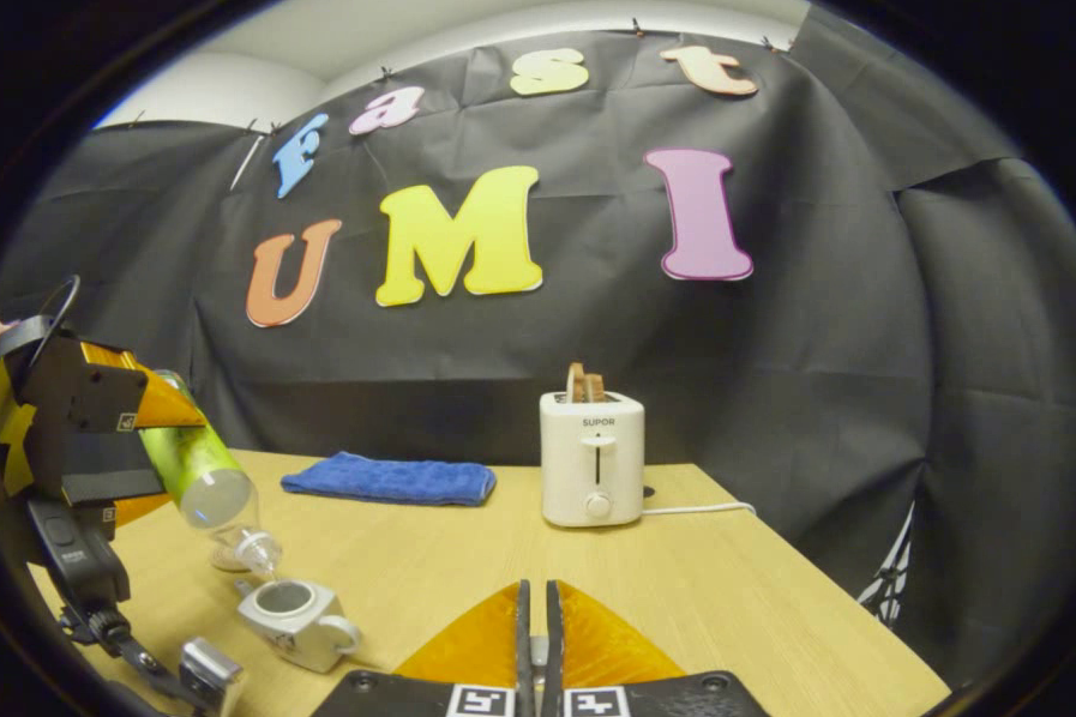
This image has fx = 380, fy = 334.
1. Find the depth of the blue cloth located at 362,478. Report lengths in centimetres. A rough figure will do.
55 centimetres, roughly.
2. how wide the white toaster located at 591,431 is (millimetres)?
Best guess: 119 millimetres.
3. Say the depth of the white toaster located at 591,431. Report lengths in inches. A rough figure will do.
Roughly 17 inches from the viewpoint.
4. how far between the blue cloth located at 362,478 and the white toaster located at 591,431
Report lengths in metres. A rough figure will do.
Approximately 0.38 metres.
